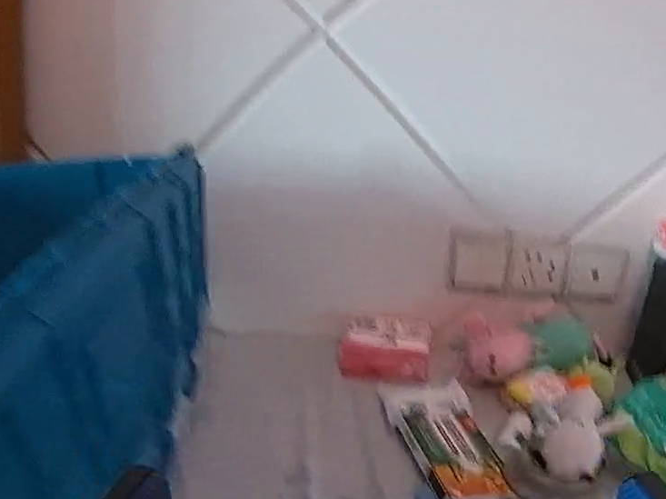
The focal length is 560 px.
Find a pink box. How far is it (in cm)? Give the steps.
Pixel: (386, 344)
Endpoints: (339, 345), (430, 354)
Apparent size = √((430 - 339)² + (354 - 345)²) = 91 px
True size ≈ 11.6 cm
Distance from the camera = focal length · true size / apparent size = 560 · 11.6 / 91 = 71.4 cm
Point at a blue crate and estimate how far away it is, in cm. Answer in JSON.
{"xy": [25, 354], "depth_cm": 23.0}
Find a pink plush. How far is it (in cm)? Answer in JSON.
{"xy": [495, 341], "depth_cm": 69.6}
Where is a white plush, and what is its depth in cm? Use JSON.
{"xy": [573, 436], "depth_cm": 52.4}
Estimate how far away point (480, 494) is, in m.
0.526
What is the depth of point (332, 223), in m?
0.734
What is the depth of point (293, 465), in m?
0.587
